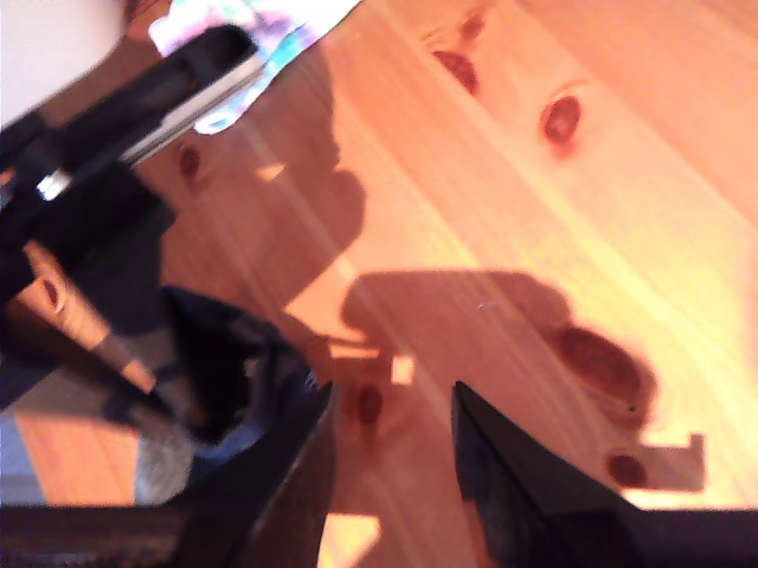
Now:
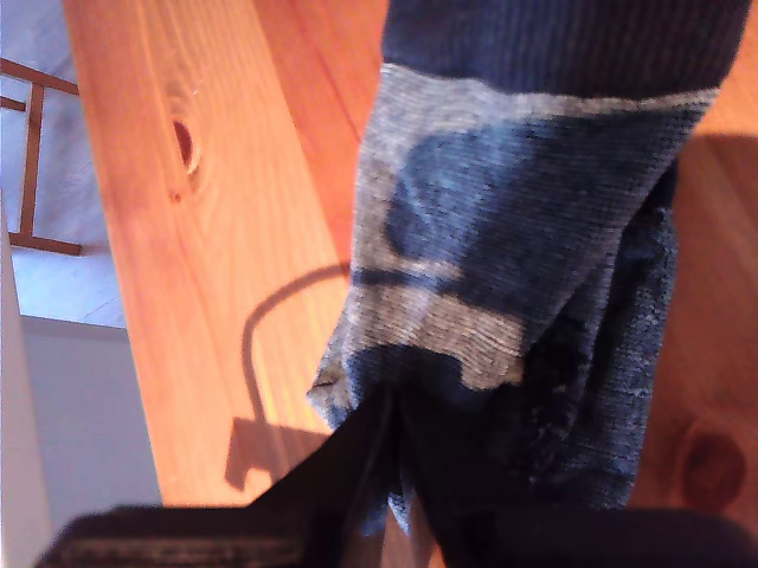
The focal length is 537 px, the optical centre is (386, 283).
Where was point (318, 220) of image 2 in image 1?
hidden
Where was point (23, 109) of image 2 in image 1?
out of view
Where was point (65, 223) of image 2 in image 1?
out of view
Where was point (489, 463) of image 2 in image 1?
on the gripper
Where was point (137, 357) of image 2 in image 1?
[29, 445]
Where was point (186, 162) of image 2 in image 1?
[54, 305]
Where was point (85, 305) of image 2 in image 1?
out of view
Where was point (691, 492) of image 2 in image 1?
[362, 416]
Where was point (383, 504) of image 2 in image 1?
on the gripper
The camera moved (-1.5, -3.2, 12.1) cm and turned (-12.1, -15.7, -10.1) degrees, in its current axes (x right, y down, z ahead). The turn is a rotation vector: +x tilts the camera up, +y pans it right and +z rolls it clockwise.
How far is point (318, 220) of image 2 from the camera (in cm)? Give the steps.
Match in image 1: hidden, so can't triangulate
Estimated depth ≈ 16.0 cm
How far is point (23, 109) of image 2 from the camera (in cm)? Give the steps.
Match in image 1: out of view, so can't triangulate
Estimated depth ≈ 153.1 cm
